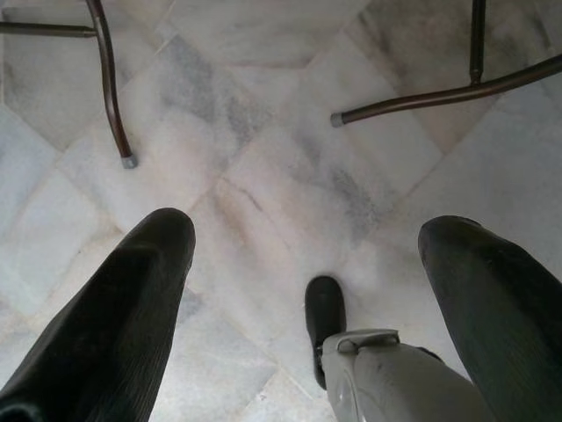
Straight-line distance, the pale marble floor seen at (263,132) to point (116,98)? approx. 25.8 cm
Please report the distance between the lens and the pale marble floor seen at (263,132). approx. 67.2 cm
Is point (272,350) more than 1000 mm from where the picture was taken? no
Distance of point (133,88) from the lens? approx. 69.1 cm
